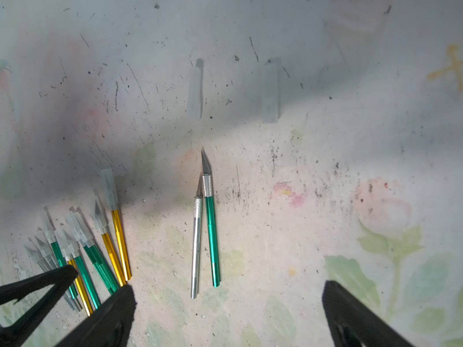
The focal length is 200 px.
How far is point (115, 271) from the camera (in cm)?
27.6
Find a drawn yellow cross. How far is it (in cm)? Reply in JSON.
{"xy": [452, 48], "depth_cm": 12.0}
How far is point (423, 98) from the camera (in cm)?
12.9
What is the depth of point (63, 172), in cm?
28.1
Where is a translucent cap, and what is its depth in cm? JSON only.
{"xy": [106, 172], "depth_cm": 23.8}
